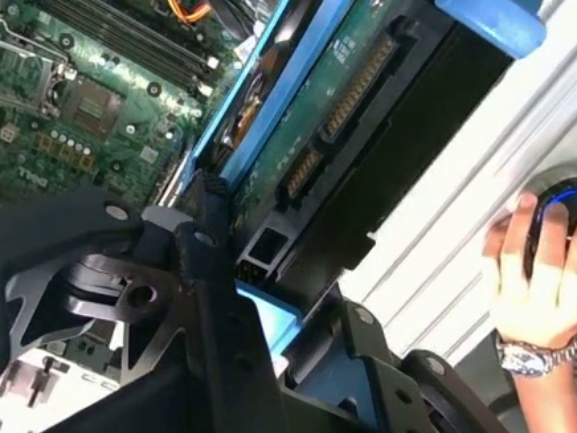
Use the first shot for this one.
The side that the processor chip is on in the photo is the left.
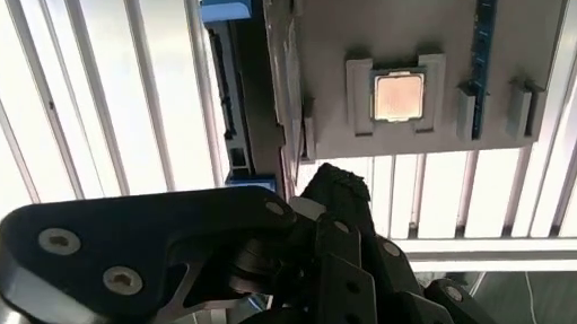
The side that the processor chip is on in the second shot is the right.
